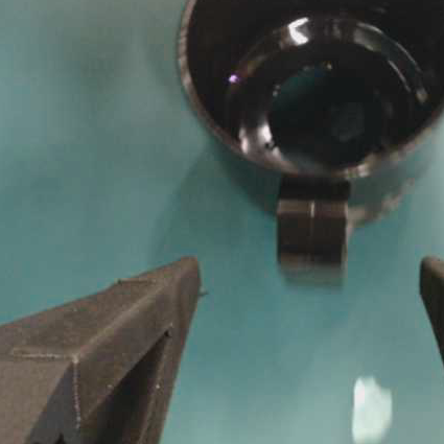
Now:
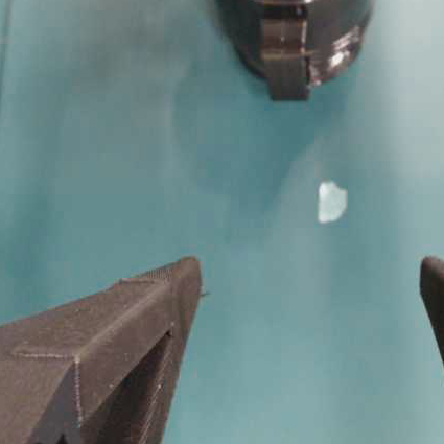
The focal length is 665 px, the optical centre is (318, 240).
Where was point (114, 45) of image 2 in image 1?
[69, 157]
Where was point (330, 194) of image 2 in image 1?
[369, 397]
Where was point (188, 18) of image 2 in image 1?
[172, 118]
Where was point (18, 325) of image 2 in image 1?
on the gripper
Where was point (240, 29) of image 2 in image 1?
[244, 172]
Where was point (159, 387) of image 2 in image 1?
on the gripper
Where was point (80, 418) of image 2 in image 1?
on the gripper
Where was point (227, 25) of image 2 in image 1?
[224, 159]
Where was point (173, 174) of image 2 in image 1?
hidden
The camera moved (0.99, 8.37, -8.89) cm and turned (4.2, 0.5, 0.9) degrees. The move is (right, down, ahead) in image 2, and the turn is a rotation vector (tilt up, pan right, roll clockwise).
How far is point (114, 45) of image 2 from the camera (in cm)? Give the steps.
In image 1: (69, 157)
Lens distortion: small
With the camera's turn undone = (69, 157) rotated by (-4.2, -0.5, -0.9) degrees = (63, 210)
Shift in y = 210 - 45 = 165 px
Pixels from centre = 210 - 240 = -30 px
Depth = (focal length * move down - pixels from centre * move ahead) / shift = (665 * 8.37 - (-30) * (-8.89)) / 165 = (5566.05 - 266.7) / 165 = 5299.35 / 165 = 32.1 cm
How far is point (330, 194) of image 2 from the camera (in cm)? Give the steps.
In image 1: (369, 397)
Lens distortion: small
With the camera's turn undone = (369, 397) rotated by (-4.2, -0.5, -0.9) degrees = (367, 449)
Shift in y = 449 - 194 = 255 px
Pixels from centre = 449 - 240 = 209 px
Depth = (focal length * move down - pixels from centre * move ahead) / shift = (665 * 8.37 - 209 * (-8.89)) / 255 = (5566.05 - (-1858.01)) / 255 = 7424.06 / 255 = 29.1 cm
